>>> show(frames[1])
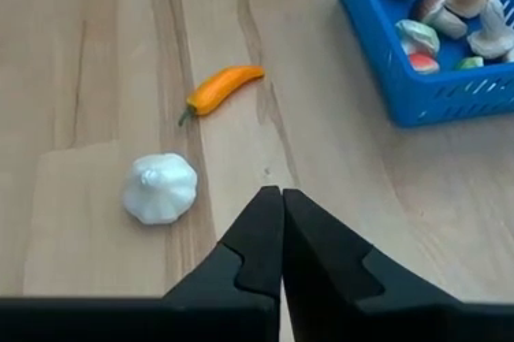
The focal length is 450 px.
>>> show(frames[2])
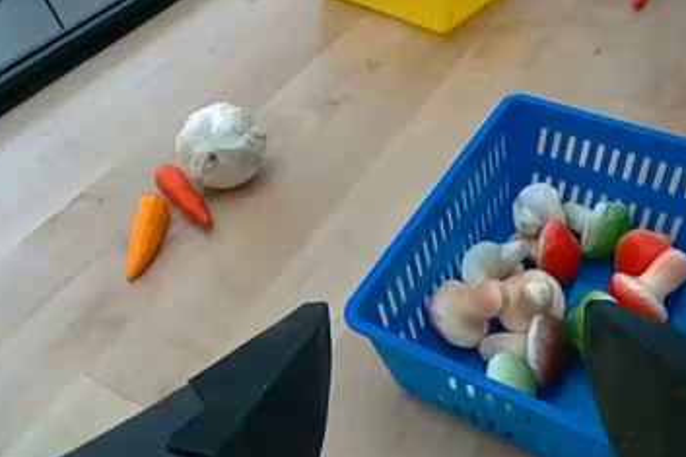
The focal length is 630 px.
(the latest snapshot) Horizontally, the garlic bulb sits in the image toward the left.
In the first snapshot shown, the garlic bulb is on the left.
